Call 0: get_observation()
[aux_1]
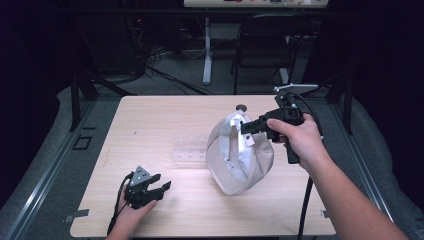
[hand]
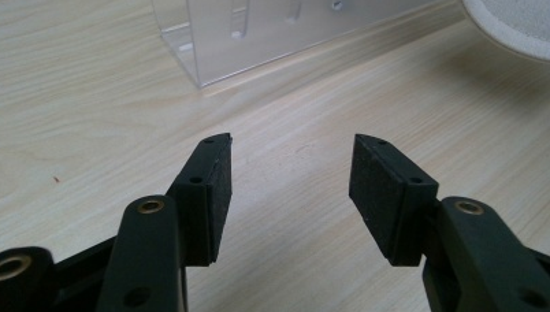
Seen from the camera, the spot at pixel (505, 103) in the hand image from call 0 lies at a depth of 211 mm.
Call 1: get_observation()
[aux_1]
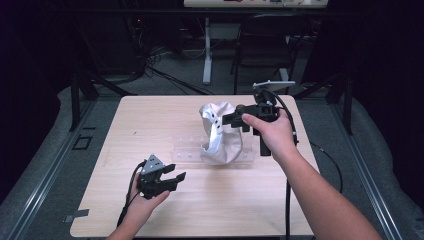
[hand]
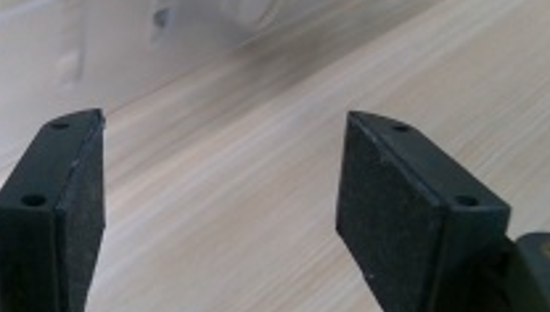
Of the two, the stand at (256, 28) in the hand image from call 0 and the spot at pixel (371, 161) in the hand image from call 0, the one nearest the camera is the spot at pixel (371, 161) in the hand image from call 0.
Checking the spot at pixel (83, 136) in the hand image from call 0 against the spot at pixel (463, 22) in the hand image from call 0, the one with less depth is the spot at pixel (83, 136) in the hand image from call 0.
